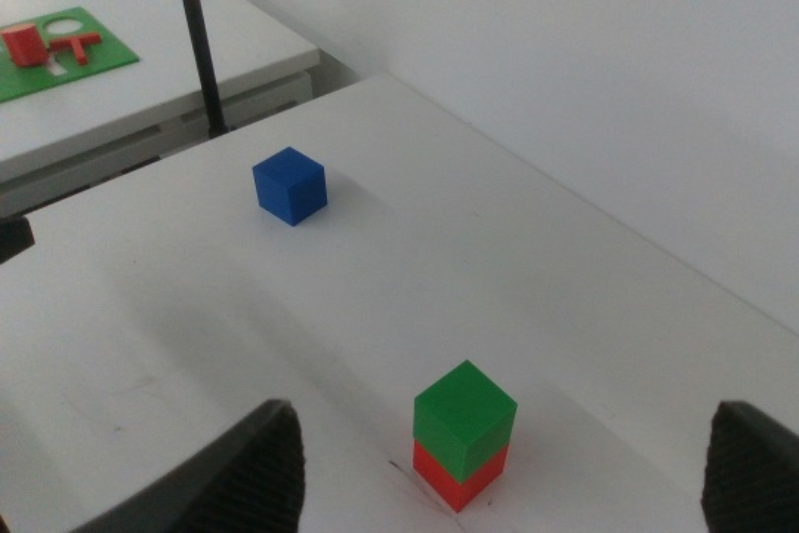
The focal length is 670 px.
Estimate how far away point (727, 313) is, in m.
0.659
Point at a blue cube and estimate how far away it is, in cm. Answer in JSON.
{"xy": [287, 175], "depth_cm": 66.4}
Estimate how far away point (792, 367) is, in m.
0.618
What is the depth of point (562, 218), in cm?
74.0
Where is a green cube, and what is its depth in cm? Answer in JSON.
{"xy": [465, 409], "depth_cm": 42.8}
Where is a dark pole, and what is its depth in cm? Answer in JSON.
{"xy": [199, 51], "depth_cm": 78.7}
